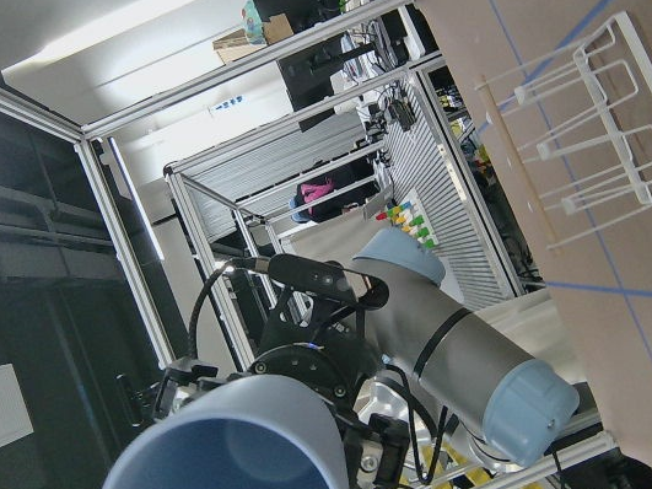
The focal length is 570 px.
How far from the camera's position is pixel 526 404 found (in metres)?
0.44

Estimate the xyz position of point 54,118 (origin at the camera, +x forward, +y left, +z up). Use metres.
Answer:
(1.460, 0.702, 0.326)

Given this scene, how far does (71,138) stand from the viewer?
150.9 centimetres

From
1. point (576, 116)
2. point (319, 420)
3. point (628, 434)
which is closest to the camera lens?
point (319, 420)

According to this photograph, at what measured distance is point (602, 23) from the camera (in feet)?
2.20

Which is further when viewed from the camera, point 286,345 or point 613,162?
point 613,162

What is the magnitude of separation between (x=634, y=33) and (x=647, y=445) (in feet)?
2.32

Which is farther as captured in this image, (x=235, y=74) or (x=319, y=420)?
(x=235, y=74)

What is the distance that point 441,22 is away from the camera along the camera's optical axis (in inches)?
47.28

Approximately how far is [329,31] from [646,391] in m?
1.05

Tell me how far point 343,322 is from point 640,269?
0.58 metres

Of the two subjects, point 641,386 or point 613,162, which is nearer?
point 613,162

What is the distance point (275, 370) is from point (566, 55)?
63.0 cm

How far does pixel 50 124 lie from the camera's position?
1.45 m

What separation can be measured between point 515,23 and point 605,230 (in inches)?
13.98

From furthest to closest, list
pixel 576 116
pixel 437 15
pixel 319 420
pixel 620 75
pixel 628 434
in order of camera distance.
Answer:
pixel 437 15 > pixel 628 434 > pixel 576 116 > pixel 620 75 > pixel 319 420

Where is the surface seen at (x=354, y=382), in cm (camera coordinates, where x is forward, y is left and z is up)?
(40.8, -2.0, -9.9)

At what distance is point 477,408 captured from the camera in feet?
1.52

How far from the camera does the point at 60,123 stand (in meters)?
1.48

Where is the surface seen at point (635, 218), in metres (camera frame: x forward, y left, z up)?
(0.770, -0.423, 0.036)

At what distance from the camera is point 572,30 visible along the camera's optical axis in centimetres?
74.7

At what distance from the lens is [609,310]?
36.72 inches

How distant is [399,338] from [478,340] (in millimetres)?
70
